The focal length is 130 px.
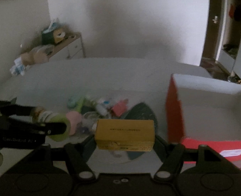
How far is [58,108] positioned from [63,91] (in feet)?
0.33

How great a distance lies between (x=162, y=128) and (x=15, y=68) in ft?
3.10

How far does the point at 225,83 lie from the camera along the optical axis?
30.4 cm

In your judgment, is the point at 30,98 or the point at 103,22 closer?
the point at 30,98

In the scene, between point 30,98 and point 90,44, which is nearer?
point 30,98

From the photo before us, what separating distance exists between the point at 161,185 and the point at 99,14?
4.448ft

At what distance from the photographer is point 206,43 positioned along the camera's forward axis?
2348mm

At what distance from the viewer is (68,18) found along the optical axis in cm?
111.4

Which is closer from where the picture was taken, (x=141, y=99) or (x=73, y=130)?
(x=73, y=130)

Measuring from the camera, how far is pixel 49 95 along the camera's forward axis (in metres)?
0.48

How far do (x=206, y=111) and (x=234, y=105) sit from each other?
0.431ft

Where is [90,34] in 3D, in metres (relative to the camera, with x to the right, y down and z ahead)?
(-0.313, -0.656, 1.228)

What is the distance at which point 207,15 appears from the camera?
0.88 metres

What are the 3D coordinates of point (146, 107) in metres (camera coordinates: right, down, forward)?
(0.079, 0.029, 0.391)

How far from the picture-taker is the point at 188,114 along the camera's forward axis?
0.35m

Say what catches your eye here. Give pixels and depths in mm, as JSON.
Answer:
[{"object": "open red bin", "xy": [216, 109], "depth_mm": 356}, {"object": "yellow box", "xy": [124, 135], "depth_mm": 134}]

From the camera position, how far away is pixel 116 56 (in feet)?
4.44

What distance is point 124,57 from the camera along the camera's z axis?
1.35m
